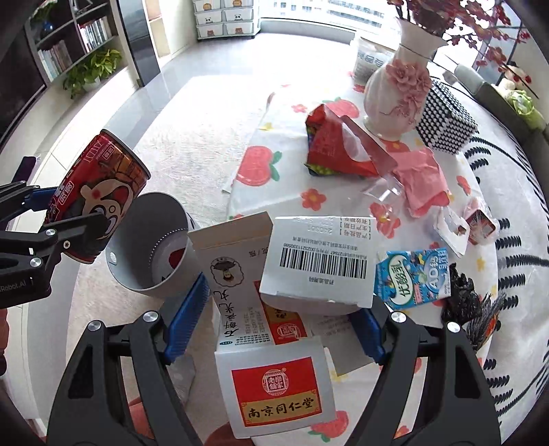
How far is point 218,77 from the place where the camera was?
45.77 inches

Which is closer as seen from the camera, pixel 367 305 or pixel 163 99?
pixel 367 305

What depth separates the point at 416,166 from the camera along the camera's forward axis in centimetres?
27.0

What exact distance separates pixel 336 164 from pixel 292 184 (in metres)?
0.07

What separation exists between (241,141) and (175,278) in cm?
68.4

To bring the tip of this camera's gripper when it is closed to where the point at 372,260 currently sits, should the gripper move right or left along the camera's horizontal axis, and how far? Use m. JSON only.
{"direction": "right", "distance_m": 0.040}

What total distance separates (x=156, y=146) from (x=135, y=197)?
36.62 inches

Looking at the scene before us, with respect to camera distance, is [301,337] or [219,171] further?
[219,171]

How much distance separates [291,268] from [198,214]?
2.276ft

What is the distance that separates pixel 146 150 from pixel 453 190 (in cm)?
116.4

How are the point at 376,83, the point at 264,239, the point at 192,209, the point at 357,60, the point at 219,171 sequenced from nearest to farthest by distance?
1. the point at 264,239
2. the point at 376,83
3. the point at 357,60
4. the point at 192,209
5. the point at 219,171

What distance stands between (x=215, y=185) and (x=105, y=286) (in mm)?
596

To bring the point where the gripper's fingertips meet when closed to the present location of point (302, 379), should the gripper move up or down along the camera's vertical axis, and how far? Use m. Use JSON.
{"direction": "down", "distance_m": 0.031}

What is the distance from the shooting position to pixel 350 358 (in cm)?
8.4

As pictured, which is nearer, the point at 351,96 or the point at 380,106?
the point at 380,106

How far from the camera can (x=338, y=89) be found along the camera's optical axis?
0.43 metres

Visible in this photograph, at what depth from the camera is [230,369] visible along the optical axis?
73mm

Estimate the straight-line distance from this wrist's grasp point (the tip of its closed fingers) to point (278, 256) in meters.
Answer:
0.05

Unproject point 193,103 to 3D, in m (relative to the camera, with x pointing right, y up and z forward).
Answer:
(-0.464, 0.674, 1.018)

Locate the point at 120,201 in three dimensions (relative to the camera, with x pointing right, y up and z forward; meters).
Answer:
(-0.110, 0.014, 0.123)

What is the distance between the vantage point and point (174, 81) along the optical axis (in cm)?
120.0

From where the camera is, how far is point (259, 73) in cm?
121.5

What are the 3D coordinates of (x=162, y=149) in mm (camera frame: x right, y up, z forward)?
(-529, 336, 859)

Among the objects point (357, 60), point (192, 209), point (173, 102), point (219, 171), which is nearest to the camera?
point (357, 60)

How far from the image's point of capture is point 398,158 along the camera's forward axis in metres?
0.29

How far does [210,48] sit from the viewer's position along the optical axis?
5.036 feet

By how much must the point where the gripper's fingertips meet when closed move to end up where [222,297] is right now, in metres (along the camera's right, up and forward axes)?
(-0.030, -0.007, -0.019)
